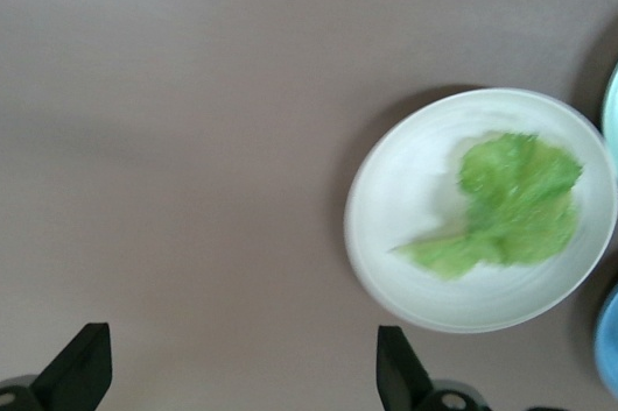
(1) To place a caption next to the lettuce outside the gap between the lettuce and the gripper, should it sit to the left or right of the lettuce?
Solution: right
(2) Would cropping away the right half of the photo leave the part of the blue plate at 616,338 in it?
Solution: no
